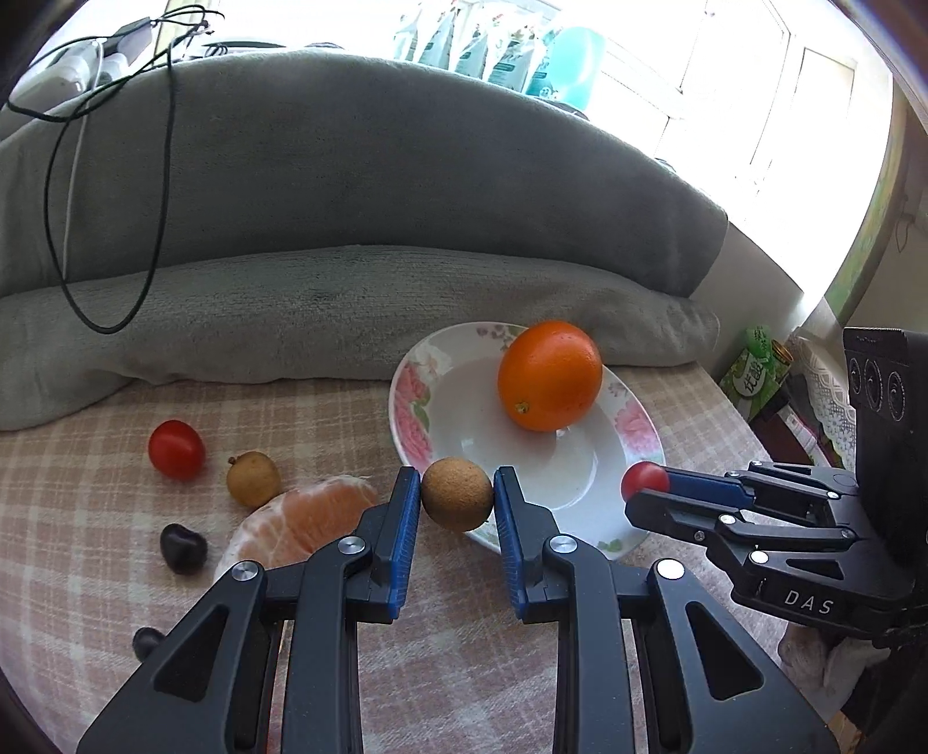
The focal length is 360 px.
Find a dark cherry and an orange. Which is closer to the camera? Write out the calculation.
Dark cherry: pixel (183, 548), depth ≈ 11.0 cm
Orange: pixel (550, 376), depth ≈ 19.4 cm
Compare the depths: 11.0 < 19.4
Closer: dark cherry
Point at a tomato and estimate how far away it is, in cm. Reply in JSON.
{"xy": [644, 479], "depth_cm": 14.6}
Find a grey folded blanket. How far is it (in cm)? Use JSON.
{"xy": [348, 314], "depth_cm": 19.5}
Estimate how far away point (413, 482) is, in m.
0.110
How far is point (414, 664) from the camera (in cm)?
12.0
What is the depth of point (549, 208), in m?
0.239
